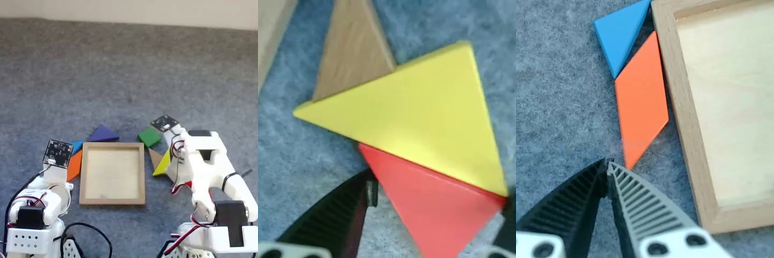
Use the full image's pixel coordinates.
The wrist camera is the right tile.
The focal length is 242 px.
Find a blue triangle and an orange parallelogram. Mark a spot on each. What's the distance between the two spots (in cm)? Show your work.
Blue triangle: pixel (622, 32), depth ≈ 12.7 cm
Orange parallelogram: pixel (641, 103), depth ≈ 12.3 cm
Difference across the image ≈ 3.9 cm
Depth difference = 12.7 - 12.3 = 0.4 cm
Total distance = sqrt(difference across the image^2 + depth difference^2) = sqrt(3.9^2 + 0.4^2) = 3.9 cm
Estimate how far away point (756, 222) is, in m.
0.114
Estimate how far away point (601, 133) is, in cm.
13.3
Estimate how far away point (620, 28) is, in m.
0.128
